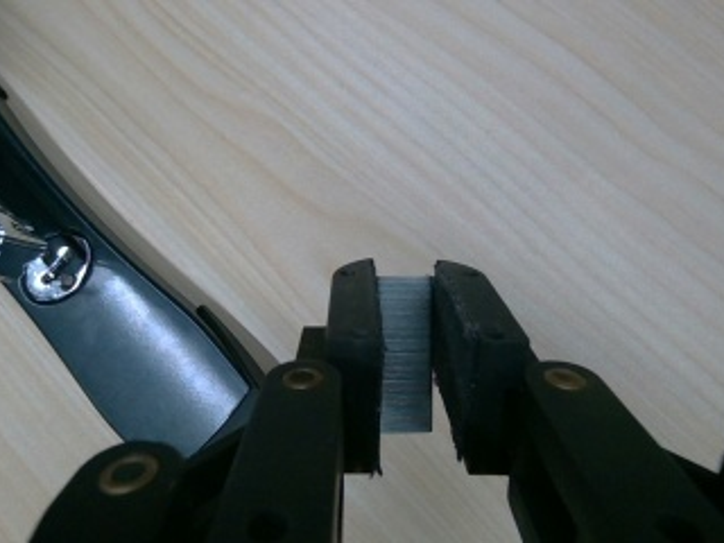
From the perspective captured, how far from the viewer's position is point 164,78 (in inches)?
8.02

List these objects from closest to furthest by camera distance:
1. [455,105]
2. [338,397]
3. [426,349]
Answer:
1. [338,397]
2. [426,349]
3. [455,105]

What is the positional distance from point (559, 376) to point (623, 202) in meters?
0.13

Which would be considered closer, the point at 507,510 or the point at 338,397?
the point at 338,397

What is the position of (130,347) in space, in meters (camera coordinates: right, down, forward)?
(-0.081, 0.027, 0.172)

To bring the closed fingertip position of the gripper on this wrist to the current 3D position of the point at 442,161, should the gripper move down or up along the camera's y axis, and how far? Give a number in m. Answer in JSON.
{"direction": "up", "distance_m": 0.048}

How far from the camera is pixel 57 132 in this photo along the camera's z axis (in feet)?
0.67

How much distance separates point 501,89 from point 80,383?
18.9 centimetres

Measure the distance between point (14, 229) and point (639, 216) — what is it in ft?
0.71

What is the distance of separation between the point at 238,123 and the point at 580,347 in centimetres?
15.5

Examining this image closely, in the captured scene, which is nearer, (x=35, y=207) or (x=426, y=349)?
(x=426, y=349)

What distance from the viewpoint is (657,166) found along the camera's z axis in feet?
0.59

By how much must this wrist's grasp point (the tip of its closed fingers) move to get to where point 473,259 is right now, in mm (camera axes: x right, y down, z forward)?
(32, -11, 68)

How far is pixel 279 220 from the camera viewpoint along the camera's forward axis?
0.623 ft

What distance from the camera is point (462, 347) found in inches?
3.17

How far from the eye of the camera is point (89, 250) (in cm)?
17.7

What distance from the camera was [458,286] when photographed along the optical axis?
0.302 feet

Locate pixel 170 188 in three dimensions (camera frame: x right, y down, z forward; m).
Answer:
(-0.076, -0.033, 0.196)

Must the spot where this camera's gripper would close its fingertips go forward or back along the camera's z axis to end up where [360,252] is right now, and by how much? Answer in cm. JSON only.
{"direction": "forward", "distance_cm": 7.3}

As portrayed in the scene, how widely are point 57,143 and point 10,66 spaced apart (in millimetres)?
45

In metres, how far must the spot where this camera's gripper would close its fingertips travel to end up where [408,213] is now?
0.08

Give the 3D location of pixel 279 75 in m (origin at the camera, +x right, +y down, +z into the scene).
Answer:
(-0.033, -0.079, 0.199)

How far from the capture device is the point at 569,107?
0.607 feet

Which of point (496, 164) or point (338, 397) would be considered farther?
point (496, 164)

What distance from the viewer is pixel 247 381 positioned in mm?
166

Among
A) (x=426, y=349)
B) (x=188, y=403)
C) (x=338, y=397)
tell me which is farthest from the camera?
(x=188, y=403)

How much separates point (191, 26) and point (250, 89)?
0.04 m
